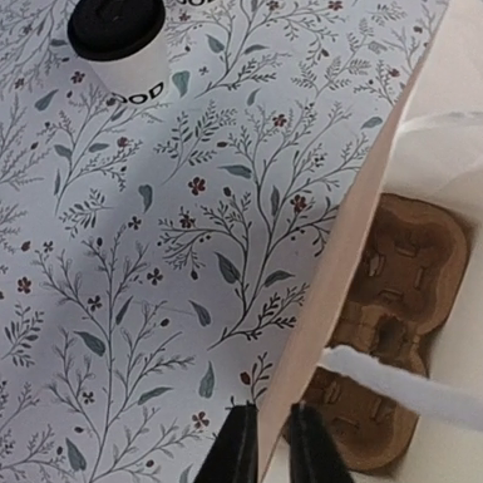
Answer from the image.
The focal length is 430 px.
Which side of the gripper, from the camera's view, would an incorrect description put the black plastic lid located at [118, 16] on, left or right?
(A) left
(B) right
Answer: B
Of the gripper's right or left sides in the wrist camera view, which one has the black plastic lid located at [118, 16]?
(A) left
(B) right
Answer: A
